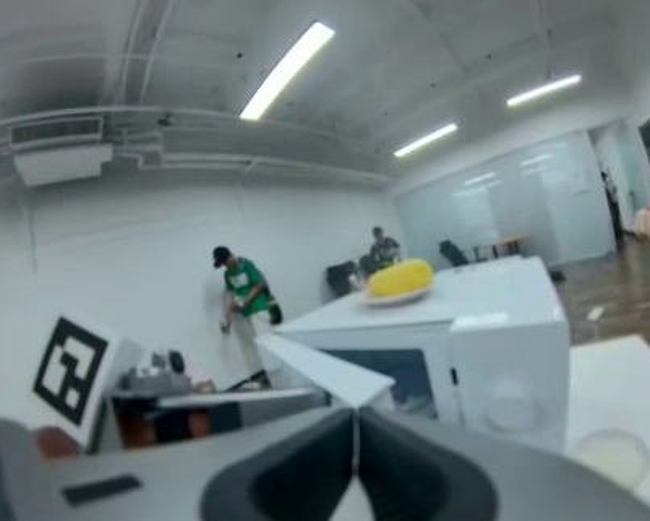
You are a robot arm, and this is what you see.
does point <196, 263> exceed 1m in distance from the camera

Yes

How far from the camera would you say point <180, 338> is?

2.55m

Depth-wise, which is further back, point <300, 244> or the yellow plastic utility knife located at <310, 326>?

I can't see the yellow plastic utility knife here.

